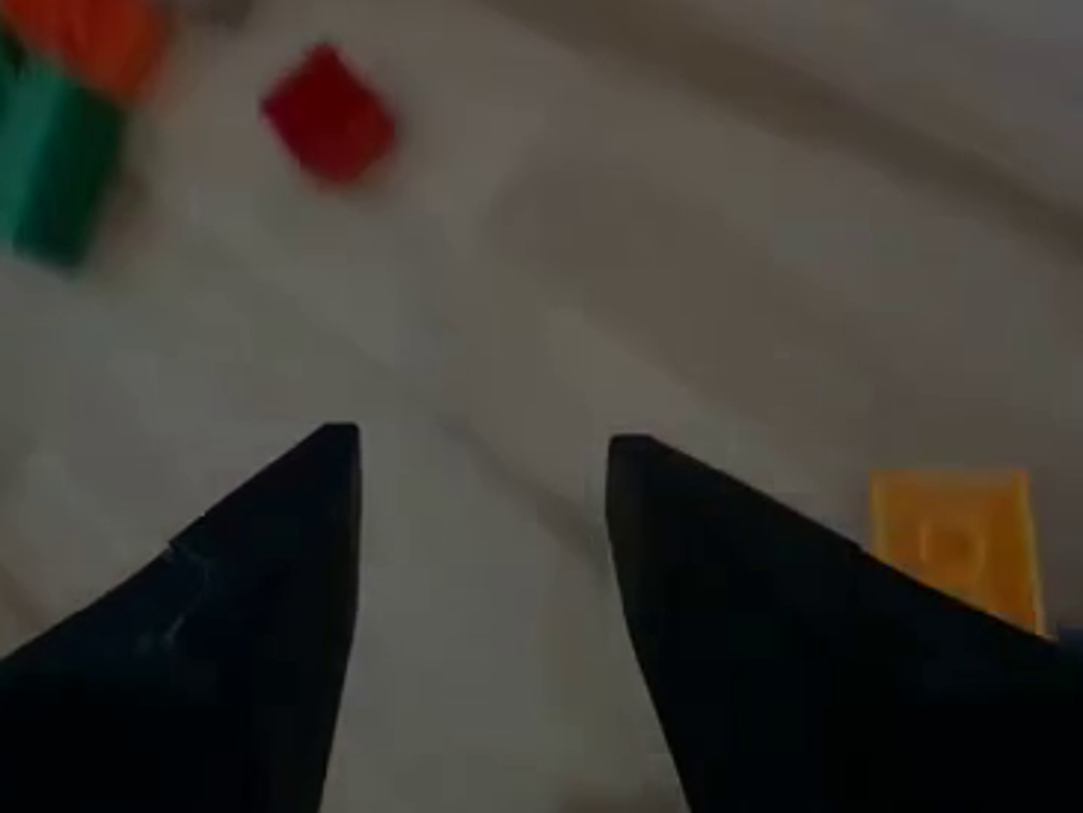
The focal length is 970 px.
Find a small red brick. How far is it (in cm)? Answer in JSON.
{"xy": [324, 111], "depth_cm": 29.3}
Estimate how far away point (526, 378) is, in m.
0.28
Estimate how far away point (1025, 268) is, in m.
0.24
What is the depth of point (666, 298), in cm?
27.1
